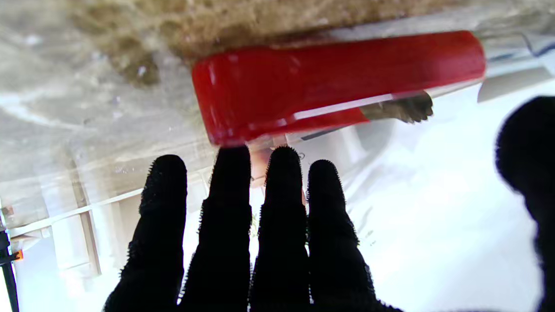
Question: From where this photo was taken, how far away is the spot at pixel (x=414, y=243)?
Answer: 57.9 centimetres

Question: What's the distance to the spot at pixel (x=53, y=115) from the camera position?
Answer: 9.1 centimetres

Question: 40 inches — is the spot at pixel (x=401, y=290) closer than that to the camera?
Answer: yes

